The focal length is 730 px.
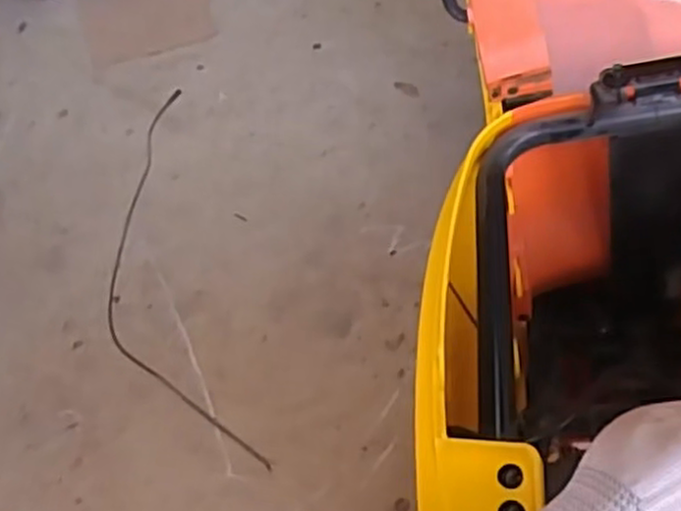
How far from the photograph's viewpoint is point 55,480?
0.936m

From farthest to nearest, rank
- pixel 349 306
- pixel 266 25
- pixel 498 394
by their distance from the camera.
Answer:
1. pixel 266 25
2. pixel 349 306
3. pixel 498 394

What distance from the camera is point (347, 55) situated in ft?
4.628

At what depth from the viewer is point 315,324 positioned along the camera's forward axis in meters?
1.069

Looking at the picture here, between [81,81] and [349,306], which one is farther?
[81,81]

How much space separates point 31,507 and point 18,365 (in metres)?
0.216

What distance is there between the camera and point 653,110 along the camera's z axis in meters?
0.439

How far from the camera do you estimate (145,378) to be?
1.026 metres

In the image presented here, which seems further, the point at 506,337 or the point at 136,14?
the point at 136,14

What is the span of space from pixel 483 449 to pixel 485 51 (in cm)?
74.0

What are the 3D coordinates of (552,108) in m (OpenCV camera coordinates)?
(0.135, -0.093, 0.464)

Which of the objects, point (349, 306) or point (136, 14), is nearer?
point (349, 306)

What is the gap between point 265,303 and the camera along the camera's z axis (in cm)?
109.2

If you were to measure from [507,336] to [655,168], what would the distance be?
17.7 centimetres

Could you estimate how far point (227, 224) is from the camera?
1.166m

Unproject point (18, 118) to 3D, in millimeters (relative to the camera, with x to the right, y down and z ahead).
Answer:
(-593, -252, 1343)

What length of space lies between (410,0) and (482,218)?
1.238 m

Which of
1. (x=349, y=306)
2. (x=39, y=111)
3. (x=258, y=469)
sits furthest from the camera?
(x=39, y=111)

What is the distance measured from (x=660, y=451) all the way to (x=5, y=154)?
1300mm

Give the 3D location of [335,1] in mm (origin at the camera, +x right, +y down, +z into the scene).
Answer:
(-11, -546, 1566)

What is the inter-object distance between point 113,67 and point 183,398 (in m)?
0.728

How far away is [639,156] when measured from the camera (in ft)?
1.553

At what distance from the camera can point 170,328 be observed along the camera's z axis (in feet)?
3.509
